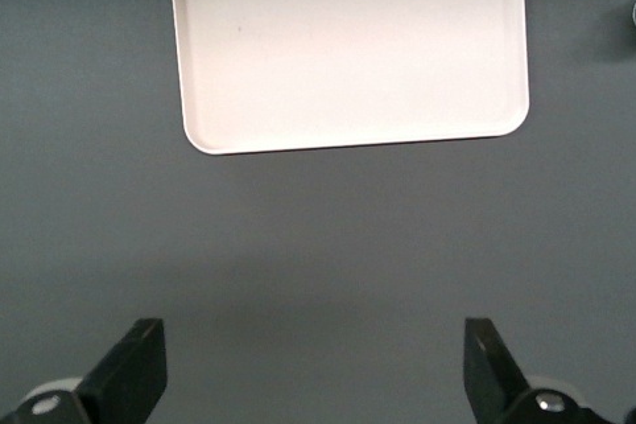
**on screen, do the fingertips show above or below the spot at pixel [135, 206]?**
Below.

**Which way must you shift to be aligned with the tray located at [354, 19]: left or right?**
Right.

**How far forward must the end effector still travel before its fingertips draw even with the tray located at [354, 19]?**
About 421 mm.

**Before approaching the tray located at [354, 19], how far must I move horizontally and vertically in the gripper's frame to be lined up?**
22 mm to the right, then 146 mm up.

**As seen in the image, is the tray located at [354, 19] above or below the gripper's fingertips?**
Above.

